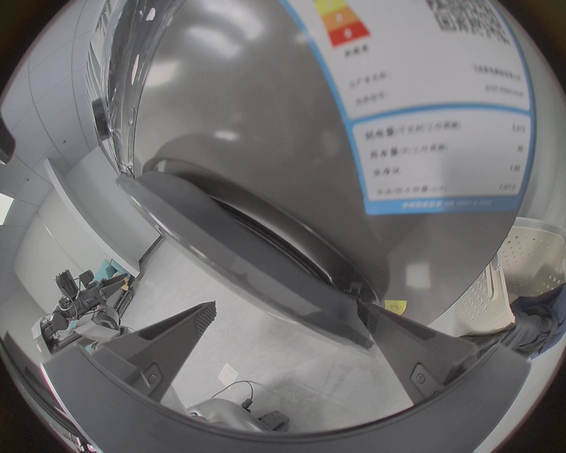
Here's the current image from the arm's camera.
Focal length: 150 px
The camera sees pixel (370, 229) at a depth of 64 mm.
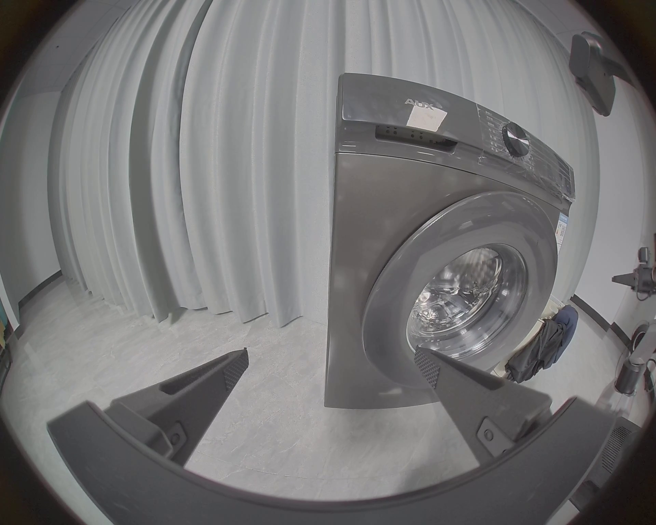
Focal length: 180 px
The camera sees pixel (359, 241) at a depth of 265 mm.
